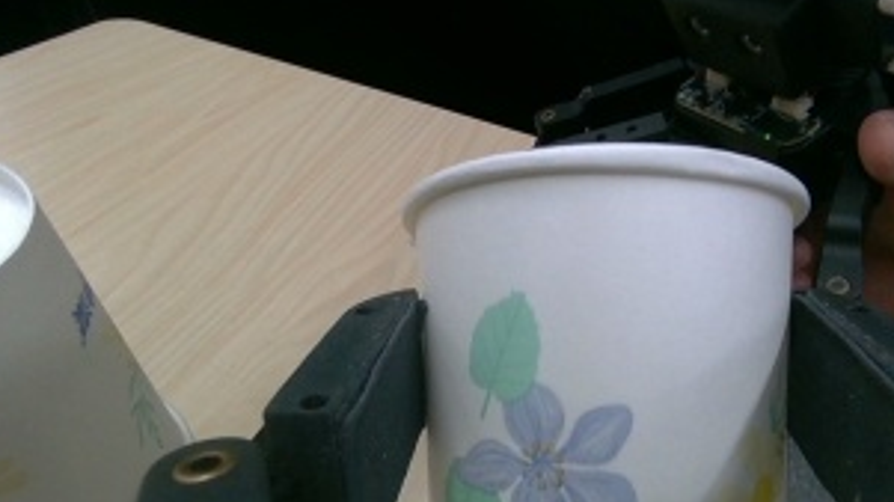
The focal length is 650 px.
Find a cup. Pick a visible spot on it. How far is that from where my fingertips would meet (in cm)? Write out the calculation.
Where the fingertips would meet: at (598, 337), depth ≈ 11.4 cm
Cup: at (607, 248), depth ≈ 7.8 cm
Ahead = object depth − fingertip depth = 7.8 − 11.4 = -3.6 cm
Right of the fingertips ≈ -0.2 cm
Down from the fingertips ≈ -1.3 cm
Total distance = √(ahead² + right² + down²) = √((-3.6)² + (-0.2)² + (-1.3)²) = 3.8 cm
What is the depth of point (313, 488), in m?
0.070
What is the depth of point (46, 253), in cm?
10.8
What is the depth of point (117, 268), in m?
0.341
